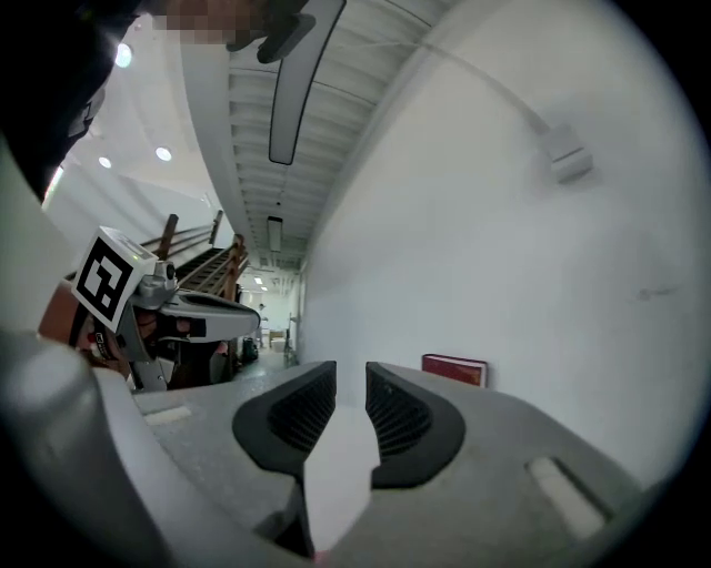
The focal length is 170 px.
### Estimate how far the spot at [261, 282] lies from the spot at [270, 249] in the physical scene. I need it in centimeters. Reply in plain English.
Taking depth into account, the spot at [270, 249] and the spot at [261, 282] are 172.1 cm apart.

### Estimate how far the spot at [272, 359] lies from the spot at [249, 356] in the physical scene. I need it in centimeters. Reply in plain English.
Taking depth into account, the spot at [249, 356] and the spot at [272, 359] are 47.5 cm apart.

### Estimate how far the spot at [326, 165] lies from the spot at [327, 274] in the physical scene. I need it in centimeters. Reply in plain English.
Taking depth into account, the spot at [327, 274] and the spot at [326, 165] are 110.1 cm apart.

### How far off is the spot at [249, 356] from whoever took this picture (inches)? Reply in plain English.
The depth of the spot at [249, 356] is 112.7 in.

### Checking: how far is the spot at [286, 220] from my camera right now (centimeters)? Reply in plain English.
Along the camera's viewing axis, the spot at [286, 220] is 242.9 cm out.

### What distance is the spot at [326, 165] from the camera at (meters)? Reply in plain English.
The range from the camera to the spot at [326, 165] is 1.480 m.

